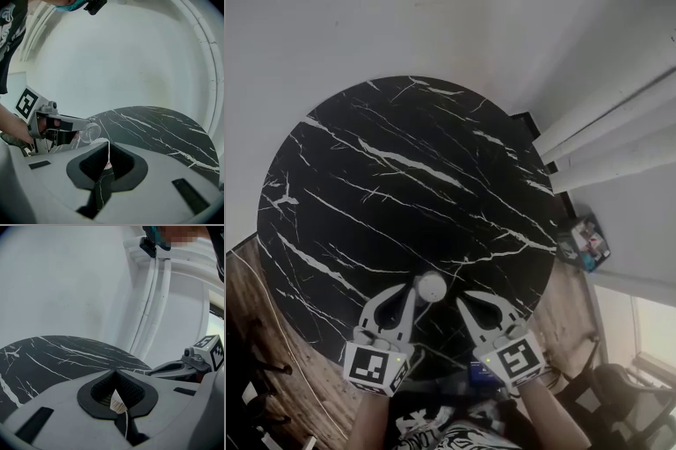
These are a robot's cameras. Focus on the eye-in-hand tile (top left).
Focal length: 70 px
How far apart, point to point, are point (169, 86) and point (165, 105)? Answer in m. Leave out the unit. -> 0.172
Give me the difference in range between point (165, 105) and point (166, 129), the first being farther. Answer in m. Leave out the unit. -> 0.289
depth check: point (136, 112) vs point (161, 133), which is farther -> point (136, 112)
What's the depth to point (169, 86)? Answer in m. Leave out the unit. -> 0.440
